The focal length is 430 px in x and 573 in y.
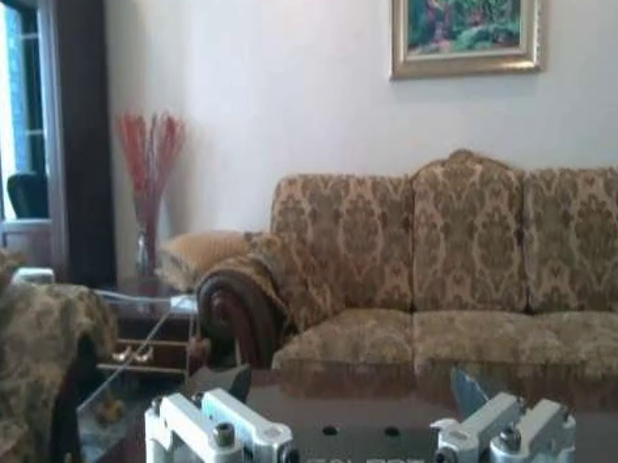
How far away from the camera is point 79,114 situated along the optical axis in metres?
2.587

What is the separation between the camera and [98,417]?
1.449m

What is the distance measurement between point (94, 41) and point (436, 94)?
2.106 m

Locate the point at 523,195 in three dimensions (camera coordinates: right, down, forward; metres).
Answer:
(1.062, -0.135, 2.052)

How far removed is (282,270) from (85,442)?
2.753 ft

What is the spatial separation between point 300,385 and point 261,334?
1.951ft

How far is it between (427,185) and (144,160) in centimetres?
165.9

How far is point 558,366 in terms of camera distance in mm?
1365

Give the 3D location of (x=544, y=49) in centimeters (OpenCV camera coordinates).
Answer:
(128.4, -75.0, 225.4)

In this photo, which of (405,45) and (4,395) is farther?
(405,45)

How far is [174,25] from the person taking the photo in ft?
8.906

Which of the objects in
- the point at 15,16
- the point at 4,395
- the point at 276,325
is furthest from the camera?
the point at 15,16

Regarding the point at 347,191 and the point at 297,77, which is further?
the point at 297,77

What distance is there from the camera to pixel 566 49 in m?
2.229

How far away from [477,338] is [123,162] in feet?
7.674

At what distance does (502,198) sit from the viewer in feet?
6.756

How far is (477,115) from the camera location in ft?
7.698

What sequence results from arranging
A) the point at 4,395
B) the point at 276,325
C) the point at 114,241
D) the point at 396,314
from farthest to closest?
the point at 114,241
the point at 396,314
the point at 276,325
the point at 4,395

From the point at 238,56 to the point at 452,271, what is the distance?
158.9 centimetres

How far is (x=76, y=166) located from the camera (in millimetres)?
2567

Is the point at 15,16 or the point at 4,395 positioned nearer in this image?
the point at 4,395

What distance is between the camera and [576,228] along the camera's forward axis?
1932 mm

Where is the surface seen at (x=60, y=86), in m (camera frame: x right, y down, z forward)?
(-1.393, -0.610, 2.447)
